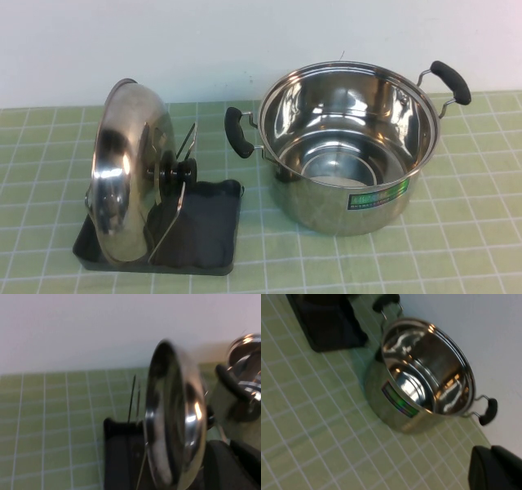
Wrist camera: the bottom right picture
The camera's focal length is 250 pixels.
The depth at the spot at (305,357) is 50.5 cm.
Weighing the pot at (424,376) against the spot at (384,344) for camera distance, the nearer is the spot at (384,344).
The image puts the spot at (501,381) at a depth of 61.8 cm.
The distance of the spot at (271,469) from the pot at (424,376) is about 39.1 cm.
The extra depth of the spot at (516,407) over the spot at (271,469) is 21.8 cm.
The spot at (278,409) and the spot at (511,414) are 53.0 cm apart.
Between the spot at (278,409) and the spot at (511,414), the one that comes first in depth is the spot at (278,409).
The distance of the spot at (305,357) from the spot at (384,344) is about 16.4 cm.
